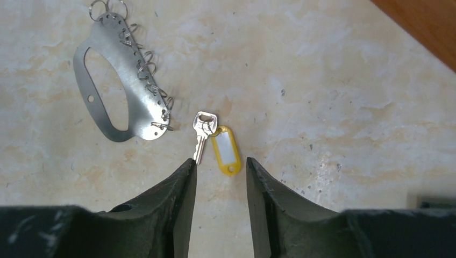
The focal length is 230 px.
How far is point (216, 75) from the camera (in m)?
0.231
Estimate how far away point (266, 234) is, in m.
0.080
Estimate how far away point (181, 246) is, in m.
0.092
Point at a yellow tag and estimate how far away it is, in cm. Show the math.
Location: (223, 142)
Edges: (218, 126), (233, 175)
Size in the image = sqrt((233 - 218)**2 + (175 - 126)**2) = 51 px
Real size ~ 4.9 cm
Depth = focal length * real size / size in the image = 230 * 4.9 / 51 = 22.1 cm
